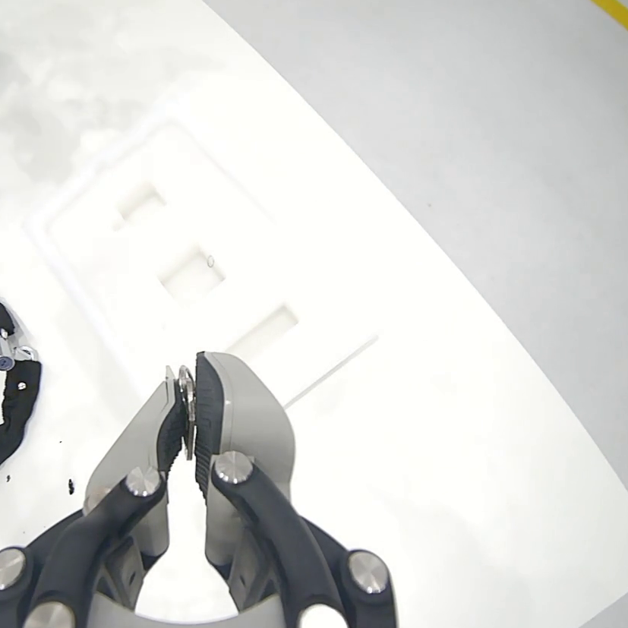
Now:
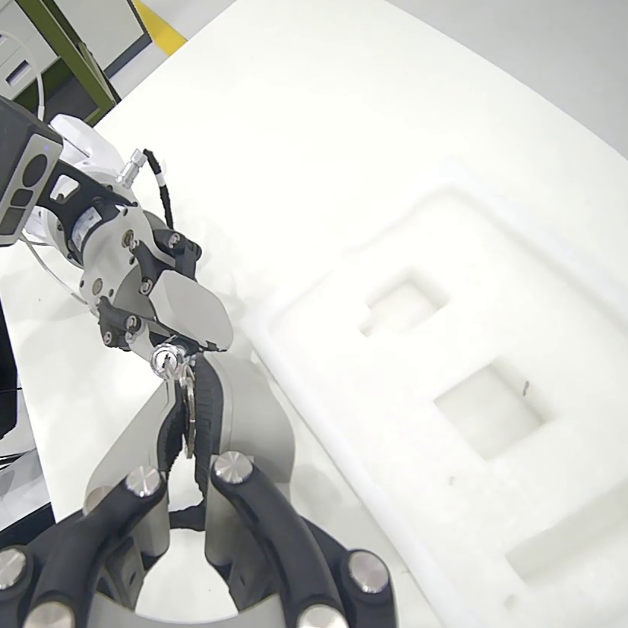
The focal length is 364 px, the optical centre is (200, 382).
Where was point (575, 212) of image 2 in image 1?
[265, 143]
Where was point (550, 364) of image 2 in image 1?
[227, 243]
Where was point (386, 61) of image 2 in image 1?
[155, 21]
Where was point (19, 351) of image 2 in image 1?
out of view
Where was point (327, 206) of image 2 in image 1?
[102, 136]
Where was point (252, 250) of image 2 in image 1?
[44, 171]
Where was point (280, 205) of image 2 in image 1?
[67, 134]
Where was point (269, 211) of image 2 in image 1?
[59, 139]
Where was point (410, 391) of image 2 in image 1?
[141, 267]
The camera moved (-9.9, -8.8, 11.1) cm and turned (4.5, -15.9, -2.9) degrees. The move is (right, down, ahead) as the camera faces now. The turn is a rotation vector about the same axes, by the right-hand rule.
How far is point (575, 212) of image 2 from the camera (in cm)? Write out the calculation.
In image 1: (265, 143)
Lens distortion: too large to triangulate
Estimated depth ≈ 24.2 cm
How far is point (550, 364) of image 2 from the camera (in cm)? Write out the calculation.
In image 1: (227, 243)
Lens distortion: too large to triangulate
Estimated depth ≈ 21.3 cm
